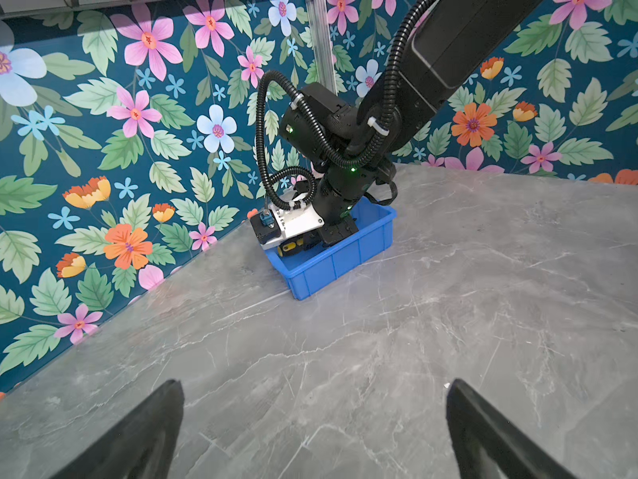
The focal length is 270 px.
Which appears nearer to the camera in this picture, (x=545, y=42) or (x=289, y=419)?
(x=289, y=419)

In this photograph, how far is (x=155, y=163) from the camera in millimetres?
486

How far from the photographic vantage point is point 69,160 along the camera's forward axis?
398 mm

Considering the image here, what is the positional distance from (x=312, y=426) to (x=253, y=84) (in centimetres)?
61.2

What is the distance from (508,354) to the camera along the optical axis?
0.282m

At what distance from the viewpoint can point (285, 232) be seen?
366mm

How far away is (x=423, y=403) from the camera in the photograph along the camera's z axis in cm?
26.2

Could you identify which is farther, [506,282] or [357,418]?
[506,282]

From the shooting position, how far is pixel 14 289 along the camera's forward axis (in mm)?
385

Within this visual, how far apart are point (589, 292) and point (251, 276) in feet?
1.532

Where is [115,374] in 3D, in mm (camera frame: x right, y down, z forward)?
(-281, 174, 365)

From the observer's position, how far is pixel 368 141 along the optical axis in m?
0.275

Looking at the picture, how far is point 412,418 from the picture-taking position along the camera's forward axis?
254 mm

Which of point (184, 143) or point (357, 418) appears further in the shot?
point (184, 143)

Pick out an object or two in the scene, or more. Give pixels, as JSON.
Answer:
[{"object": "handle", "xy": [290, 248]}]

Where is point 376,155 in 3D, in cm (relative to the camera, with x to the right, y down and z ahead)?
(6.2, -8.5, 28.9)

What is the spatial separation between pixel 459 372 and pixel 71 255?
1.884 ft

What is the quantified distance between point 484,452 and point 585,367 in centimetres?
28.2
